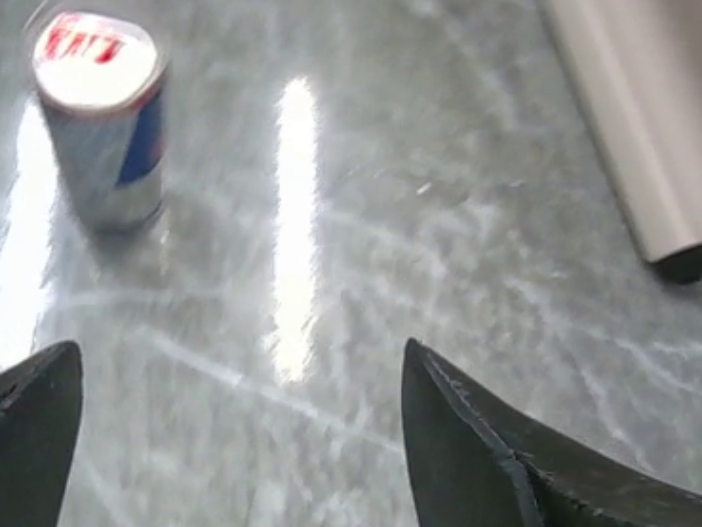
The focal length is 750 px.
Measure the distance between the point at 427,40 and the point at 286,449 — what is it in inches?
10.04

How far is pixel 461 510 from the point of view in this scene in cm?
10.2

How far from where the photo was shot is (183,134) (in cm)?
40.4

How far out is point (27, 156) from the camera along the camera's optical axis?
0.380 meters

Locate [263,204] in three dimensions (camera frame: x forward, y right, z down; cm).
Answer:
(40.2, -4.8, -3.2)

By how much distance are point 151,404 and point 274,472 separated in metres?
0.069

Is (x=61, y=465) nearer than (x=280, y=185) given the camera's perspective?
Yes

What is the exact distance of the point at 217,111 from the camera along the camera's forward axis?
413 millimetres

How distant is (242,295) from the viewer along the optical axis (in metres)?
0.385

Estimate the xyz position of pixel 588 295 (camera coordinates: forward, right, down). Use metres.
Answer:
(0.431, 0.130, 0.018)

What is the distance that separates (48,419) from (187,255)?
10.49 inches

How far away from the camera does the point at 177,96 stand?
411mm

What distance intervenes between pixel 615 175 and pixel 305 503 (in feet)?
0.838

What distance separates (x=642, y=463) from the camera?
16.11 inches

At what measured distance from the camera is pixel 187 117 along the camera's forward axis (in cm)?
40.8

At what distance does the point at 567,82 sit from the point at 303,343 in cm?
23.3

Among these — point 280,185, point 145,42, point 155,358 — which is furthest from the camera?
point 280,185

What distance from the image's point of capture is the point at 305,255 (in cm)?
39.9

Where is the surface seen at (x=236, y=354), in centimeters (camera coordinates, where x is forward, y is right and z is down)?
(37.5, -5.8, 4.6)

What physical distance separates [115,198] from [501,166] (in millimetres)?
225

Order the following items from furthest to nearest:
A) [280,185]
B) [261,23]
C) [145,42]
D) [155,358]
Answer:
[261,23], [280,185], [155,358], [145,42]

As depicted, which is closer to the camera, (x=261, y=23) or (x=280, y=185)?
(x=280, y=185)
